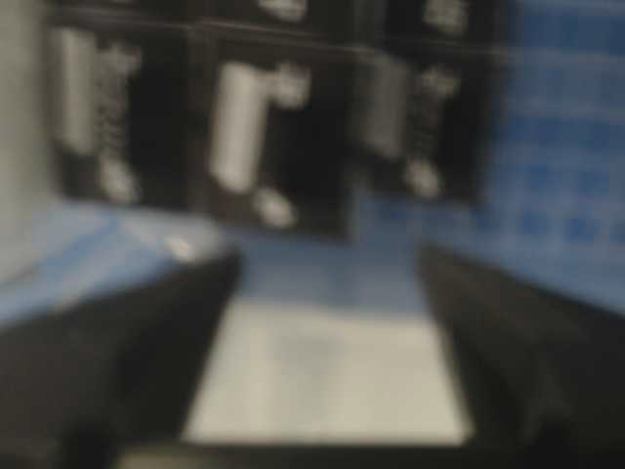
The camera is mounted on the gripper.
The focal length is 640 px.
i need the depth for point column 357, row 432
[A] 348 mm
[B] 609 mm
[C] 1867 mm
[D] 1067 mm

[A] 348 mm

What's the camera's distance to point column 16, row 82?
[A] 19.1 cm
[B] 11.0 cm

[A] 19.1 cm

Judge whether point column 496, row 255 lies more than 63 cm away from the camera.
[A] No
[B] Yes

[A] No

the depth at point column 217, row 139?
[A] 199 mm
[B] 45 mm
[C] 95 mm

[A] 199 mm

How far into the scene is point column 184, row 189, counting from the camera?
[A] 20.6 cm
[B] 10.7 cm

[A] 20.6 cm

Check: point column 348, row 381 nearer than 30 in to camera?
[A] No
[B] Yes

[B] Yes

